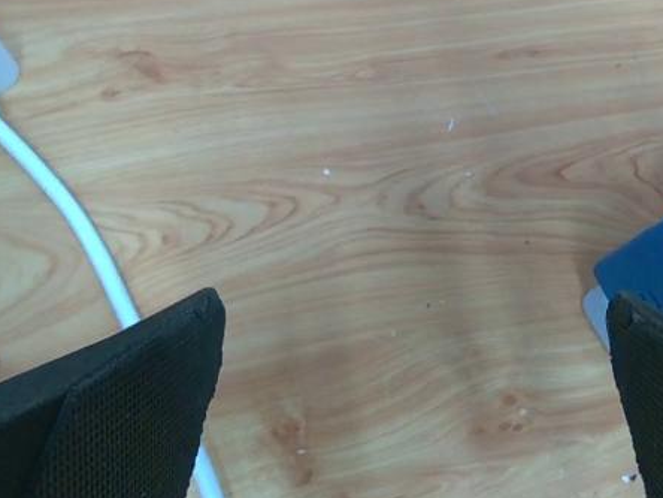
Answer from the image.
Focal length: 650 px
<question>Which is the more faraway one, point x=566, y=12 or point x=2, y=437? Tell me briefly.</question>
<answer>Point x=566, y=12 is the more distant one.</answer>
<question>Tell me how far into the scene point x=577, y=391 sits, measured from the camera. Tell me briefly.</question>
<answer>Point x=577, y=391 sits about 26.8 centimeters away.</answer>
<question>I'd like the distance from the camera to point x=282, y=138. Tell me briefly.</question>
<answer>Point x=282, y=138 sits about 29.8 centimeters away.</answer>
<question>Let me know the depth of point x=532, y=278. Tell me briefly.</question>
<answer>It's roughly 28.3 centimeters from the lens.</answer>
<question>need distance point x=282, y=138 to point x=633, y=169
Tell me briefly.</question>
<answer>Straight line: 17.1 centimeters.</answer>
